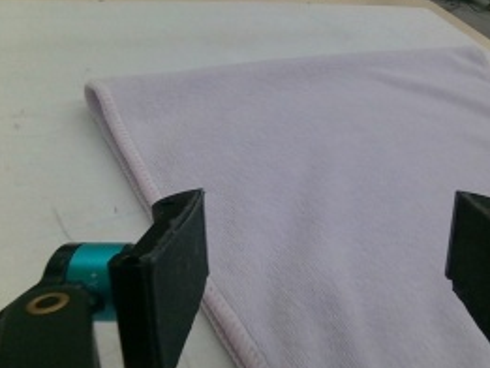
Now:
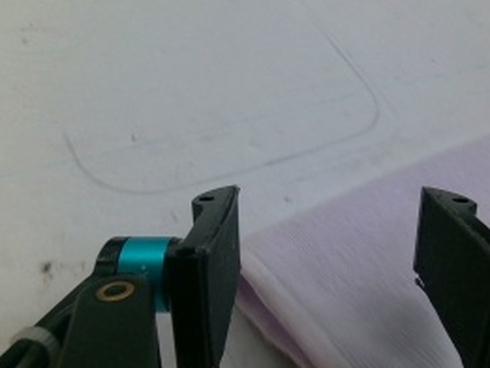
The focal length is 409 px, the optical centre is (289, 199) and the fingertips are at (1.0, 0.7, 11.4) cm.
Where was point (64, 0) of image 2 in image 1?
[52, 88]
